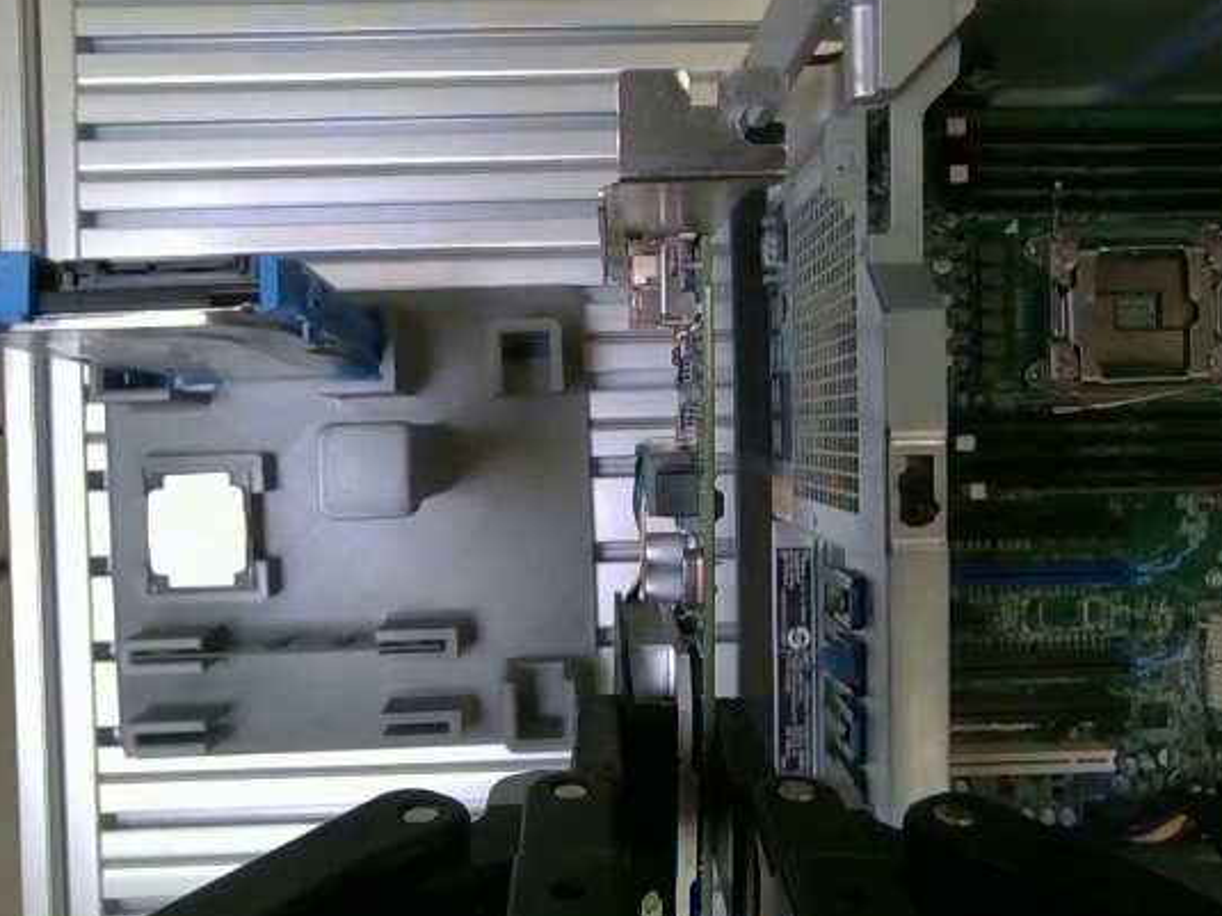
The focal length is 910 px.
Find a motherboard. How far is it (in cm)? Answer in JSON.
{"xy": [1129, 256], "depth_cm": 39.5}
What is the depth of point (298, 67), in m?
0.411
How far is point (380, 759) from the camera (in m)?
0.417
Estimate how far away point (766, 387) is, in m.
0.394
